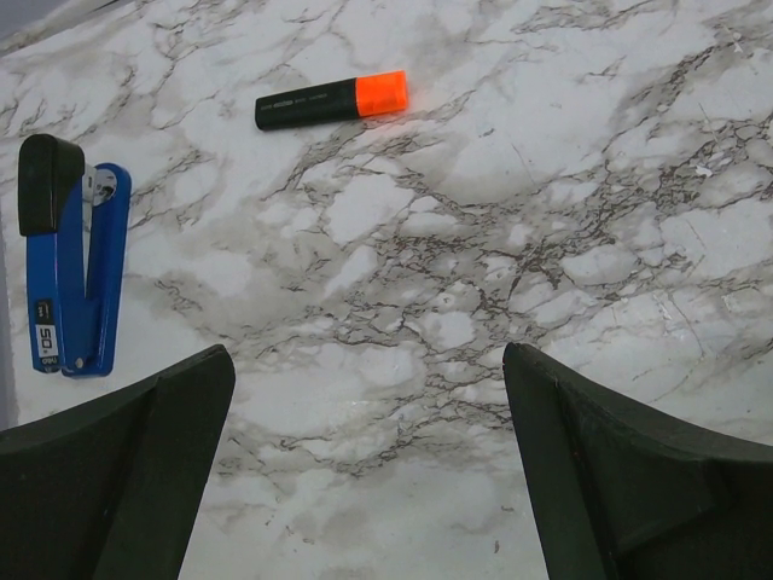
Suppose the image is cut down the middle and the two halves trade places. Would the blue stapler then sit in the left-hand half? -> no
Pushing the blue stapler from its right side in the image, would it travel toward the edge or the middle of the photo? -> the edge
